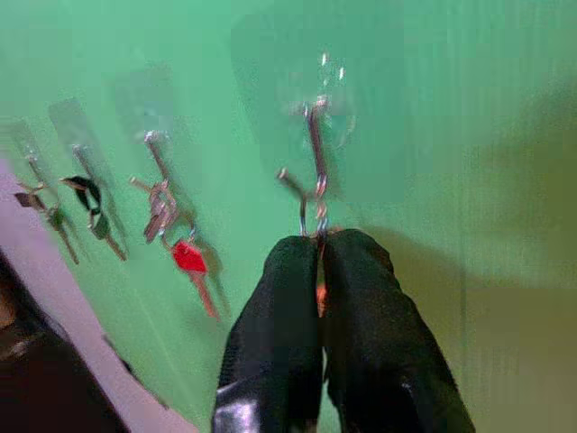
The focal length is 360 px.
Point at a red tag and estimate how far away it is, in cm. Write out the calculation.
Position in the image: (187, 256)
Opposite edges: (172, 248), (206, 269)
Apparent size = sqrt((206 - 172)^2 + (269 - 248)^2) = 40 px
Actual size ≈ 1.9 cm
Depth = focal length * actual size / apparent size = 360 * 1.9 / 40 = 17.1 cm
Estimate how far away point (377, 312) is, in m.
0.067
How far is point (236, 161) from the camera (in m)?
0.127
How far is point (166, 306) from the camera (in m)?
0.237
